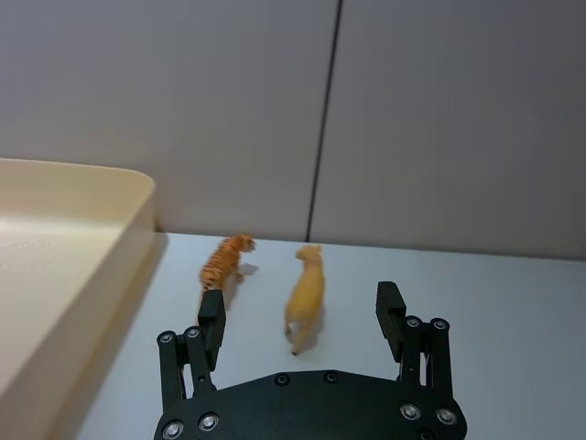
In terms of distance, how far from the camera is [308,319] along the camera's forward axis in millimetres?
305

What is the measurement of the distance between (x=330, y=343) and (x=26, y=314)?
283 mm

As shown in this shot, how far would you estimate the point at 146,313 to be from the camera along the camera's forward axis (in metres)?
0.35

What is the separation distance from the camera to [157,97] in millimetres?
400

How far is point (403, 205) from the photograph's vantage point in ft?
1.56

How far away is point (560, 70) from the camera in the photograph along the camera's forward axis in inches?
15.50

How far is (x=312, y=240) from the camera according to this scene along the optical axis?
0.50 meters

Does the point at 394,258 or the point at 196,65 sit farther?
the point at 394,258

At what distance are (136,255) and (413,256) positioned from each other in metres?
0.35

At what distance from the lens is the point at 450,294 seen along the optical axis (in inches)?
17.12

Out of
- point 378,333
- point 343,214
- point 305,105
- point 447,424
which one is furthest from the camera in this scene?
point 343,214

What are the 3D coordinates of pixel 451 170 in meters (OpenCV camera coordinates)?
(0.199, -0.063, 0.454)

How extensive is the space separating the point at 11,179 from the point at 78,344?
260 millimetres

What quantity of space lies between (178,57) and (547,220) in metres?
0.52

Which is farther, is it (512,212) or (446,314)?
(512,212)

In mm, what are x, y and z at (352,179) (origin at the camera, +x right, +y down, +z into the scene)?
(72, -51, 454)

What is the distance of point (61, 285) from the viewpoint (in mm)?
360

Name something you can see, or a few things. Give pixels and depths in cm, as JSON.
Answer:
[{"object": "yellow toy", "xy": [305, 296], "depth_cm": 30.6}, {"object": "tiger", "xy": [225, 260], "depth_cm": 34.9}]
